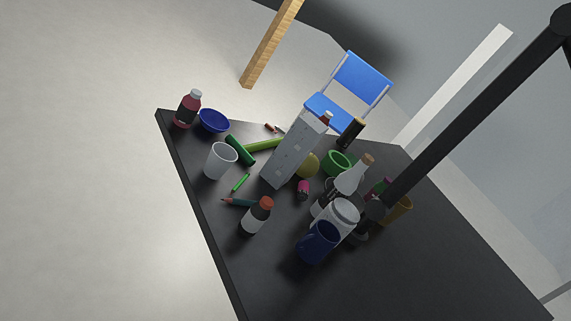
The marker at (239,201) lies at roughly 89.4 cm from the camera.
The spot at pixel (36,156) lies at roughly 167.3 cm from the camera.
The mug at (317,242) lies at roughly 85.4 cm from the camera.
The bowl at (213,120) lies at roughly 110.7 cm from the camera.
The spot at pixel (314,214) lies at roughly 103.3 cm from the camera.
